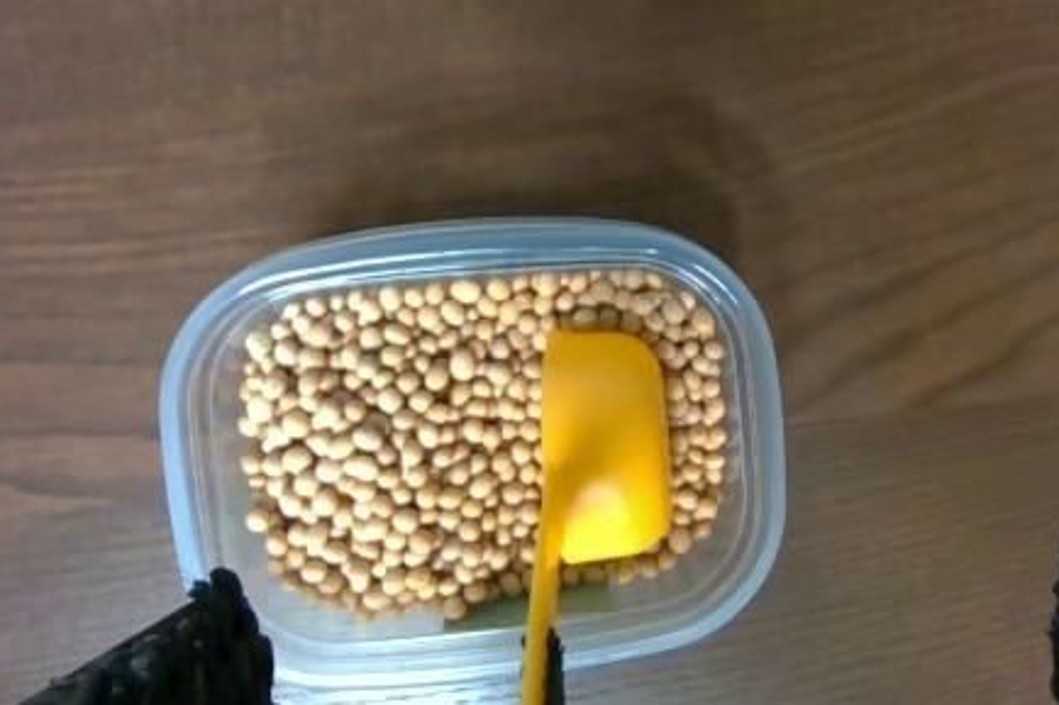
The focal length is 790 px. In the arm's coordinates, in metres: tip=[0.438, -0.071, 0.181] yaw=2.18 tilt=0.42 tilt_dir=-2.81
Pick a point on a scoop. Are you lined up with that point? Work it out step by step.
Scoop: pixel (603, 396)
Where the gripper would land: (580, 468)
Error right in the image ≈ 0.007 m
Error up in the image ≈ 0.018 m
Image right, in the arm's axes = (cos(yaw), sin(yaw)) = (cos(2.18), sin(2.18)) = (-0.572, 0.820)
Image up, in the arm's axes = (-sin(yaw), cos(yaw)) = (-0.820, -0.572)
Move = error right · image right + error up · image up = 0.007 · (-0.572, 0.820) + 0.018 · (-0.820, -0.572) = (-0.019, -0.005) m
Goal = tip + move = (0.438, -0.071) + (-0.019, -0.005) = (0.419, -0.076) m
Length of the move = √((-0.019)² + (-0.005)²) = 0.01965 m
Lined up (within 0.02 m)? 0.01965 < 0.02, so yes
